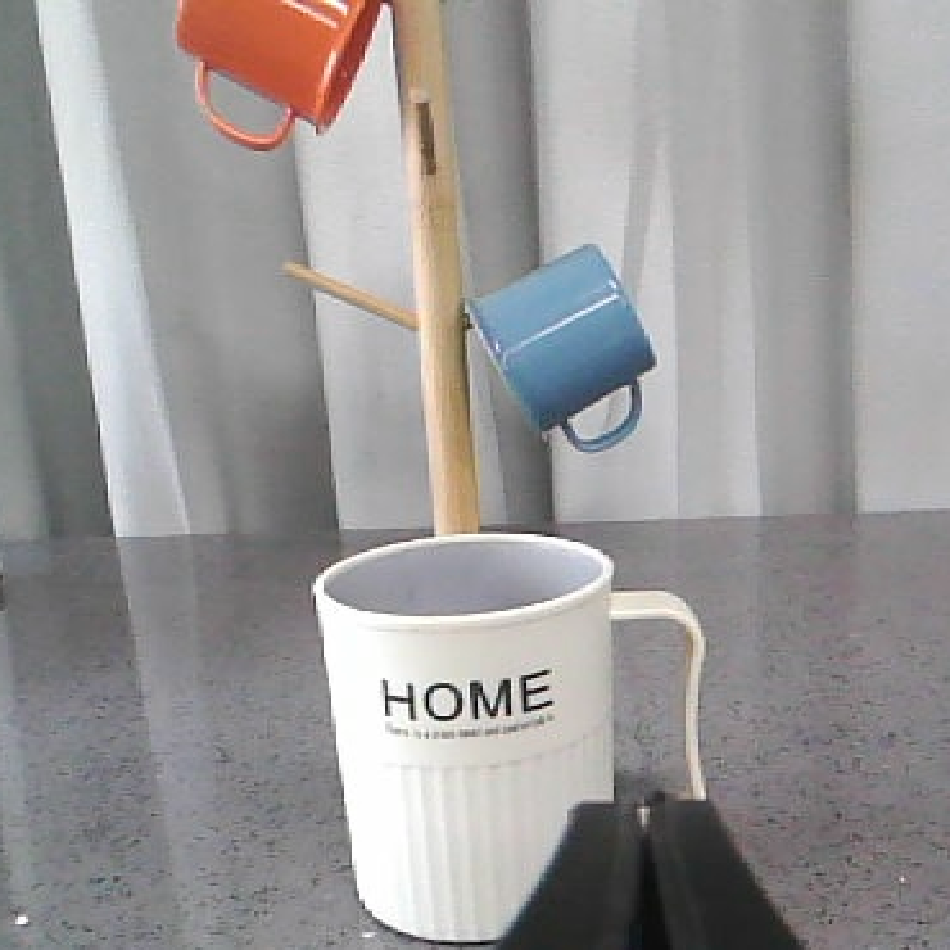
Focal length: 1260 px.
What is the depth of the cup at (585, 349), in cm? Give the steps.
True span ≈ 6.9 cm
Opposite edges: (508, 389), (639, 323)
Apparent span = √((639 - 508)² + (389 - 323)²) = 147 px
Depth = focal length × true span / apparent span = 1260 × 6.9 / 147 = 59.1 cm
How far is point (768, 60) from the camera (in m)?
0.697
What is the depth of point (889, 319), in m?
0.738
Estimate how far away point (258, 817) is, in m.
0.428
